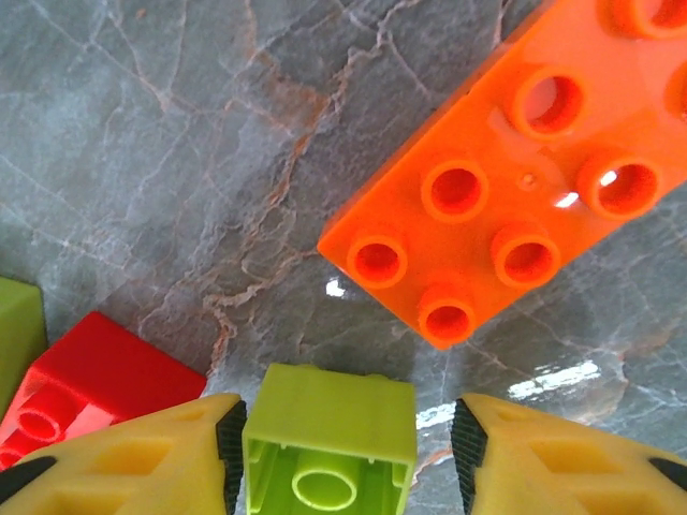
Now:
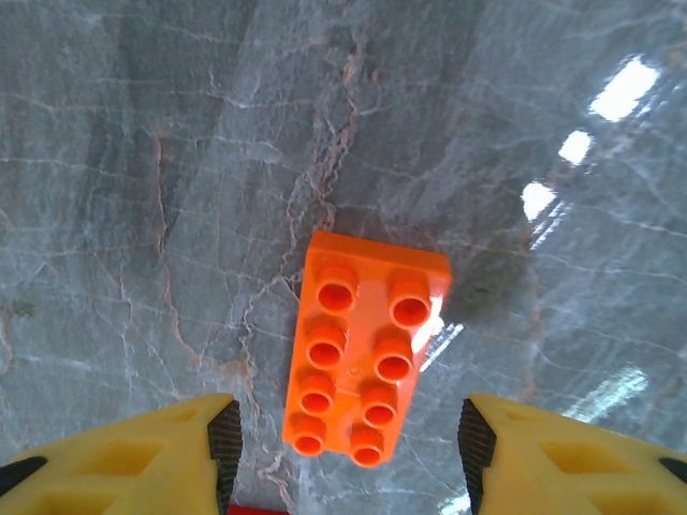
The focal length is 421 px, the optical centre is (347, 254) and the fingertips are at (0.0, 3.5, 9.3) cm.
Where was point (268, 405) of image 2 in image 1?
[306, 194]
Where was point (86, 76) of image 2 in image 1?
out of view
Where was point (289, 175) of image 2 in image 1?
out of view
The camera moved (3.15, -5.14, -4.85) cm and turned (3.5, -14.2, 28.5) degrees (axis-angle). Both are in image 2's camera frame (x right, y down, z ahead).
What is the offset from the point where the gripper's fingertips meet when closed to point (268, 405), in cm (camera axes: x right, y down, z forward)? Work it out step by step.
In image 1: (306, 194)
Lens distortion: small
Corrected for the turn = (306, 194) rotated by (-3.5, 14.2, -28.5) degrees = (389, 220)
Shift in y = 220 - 405 = -185 px
Pixels from centre = 220 - 254 = -34 px
Depth = (focal length * move down - pixels from centre * move ahead) / shift = (421 * (-5.14) - (-34) * (-4.85)) / (-185) = (-2163.94 - 164.9) / (-185) = -2328.84 / (-185) = 12.6 cm
Right of the camera = (x - centre x) * depth / focal length = (268 - 347) * 12.6 / 421 = -2.4 cm
Down from the camera = (y - centre y) * depth / focal length = (405 - 254) * 12.6 / 421 = 4.5 cm
Offset = (right, down, depth) - fingertips = (-2.4, 4.5, 12.6) - (0.0, 3.5, 9.3) = (-2.4, 1.0, 3.3) cm
Would closing now pinch that exact spot? no
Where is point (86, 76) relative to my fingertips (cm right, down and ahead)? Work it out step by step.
In image 1: out of view, so can't triangulate
Depth ~ 8.6 cm
Right of the camera = (x - centre x) * depth / focal length = (86 - 347) * 8.6 / 421 = -5.3 cm
Down from the camera = (y - centre y) * depth / focal length = (76 - 254) * 8.6 / 421 = -3.6 cm
Offset = (right, down, depth) - fingertips = (-5.3, -3.6, 8.6) - (0.0, 3.5, 9.3) = (-5.3, -7.1, -0.7) cm
Would closing now pinch that exact spot? no
